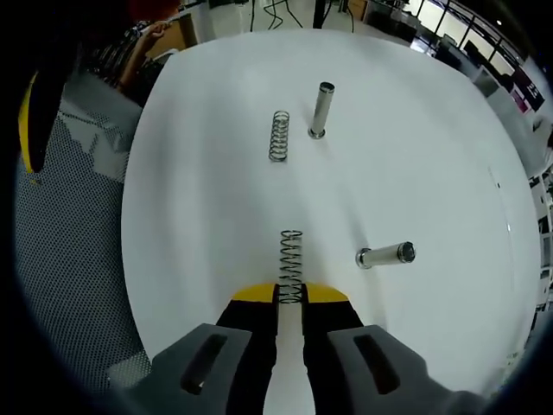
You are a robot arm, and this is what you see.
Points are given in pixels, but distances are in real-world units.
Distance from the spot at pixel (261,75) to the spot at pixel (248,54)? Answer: Approximately 8.7 centimeters
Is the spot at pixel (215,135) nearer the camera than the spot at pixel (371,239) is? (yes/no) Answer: No
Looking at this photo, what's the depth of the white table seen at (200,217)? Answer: Approximately 14.2 centimeters
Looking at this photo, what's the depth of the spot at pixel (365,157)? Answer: Approximately 16.3 centimeters
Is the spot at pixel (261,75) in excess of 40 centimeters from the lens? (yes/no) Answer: No
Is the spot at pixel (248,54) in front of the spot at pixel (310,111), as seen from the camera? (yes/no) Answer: No
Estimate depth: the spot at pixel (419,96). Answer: Approximately 21.5 centimeters
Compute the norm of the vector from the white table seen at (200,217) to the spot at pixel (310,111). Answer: Approximately 15.6 centimeters
